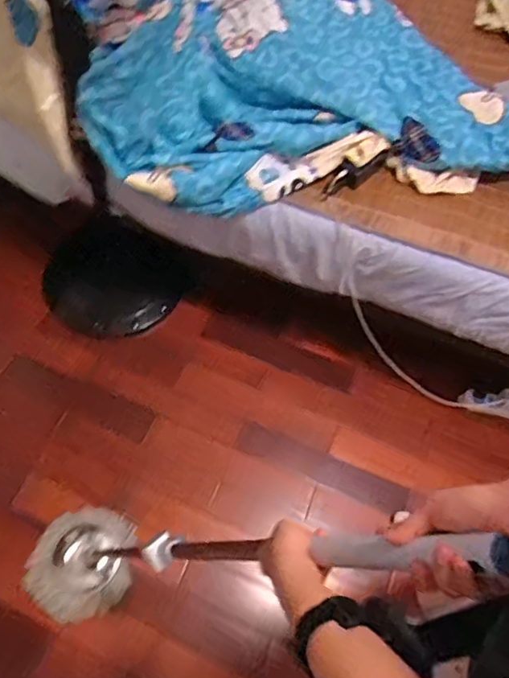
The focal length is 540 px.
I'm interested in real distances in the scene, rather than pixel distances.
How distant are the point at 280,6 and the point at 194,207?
0.65 metres

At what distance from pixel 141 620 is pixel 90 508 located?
0.29 meters

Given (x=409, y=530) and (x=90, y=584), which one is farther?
(x=90, y=584)

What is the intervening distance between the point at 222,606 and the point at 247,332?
0.74m

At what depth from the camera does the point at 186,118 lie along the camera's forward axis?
52.04 inches

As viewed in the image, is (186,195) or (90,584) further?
(90,584)

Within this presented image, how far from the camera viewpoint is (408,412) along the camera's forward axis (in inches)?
65.37

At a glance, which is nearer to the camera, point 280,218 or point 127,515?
point 280,218

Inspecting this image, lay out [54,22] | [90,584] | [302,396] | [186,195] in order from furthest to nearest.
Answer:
[302,396] > [90,584] > [186,195] > [54,22]

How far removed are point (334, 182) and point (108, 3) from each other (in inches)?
24.48

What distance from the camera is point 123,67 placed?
3.382 ft

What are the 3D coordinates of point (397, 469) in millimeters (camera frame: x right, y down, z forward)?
(399, 366, 1616)

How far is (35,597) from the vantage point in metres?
1.24

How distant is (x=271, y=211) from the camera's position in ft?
4.12

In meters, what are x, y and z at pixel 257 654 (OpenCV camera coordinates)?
(0.001, 0.723, 1.301)

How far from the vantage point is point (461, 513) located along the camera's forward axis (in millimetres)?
446

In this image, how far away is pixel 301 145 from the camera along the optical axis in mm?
1249

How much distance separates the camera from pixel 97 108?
3.616 ft

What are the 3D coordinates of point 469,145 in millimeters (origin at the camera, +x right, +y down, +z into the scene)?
(498, -455, 1297)

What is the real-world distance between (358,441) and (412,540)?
47.49 inches

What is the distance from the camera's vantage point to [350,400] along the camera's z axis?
1681 mm

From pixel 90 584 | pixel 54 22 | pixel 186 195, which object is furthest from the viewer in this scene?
pixel 90 584

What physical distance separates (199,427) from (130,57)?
1.02 m
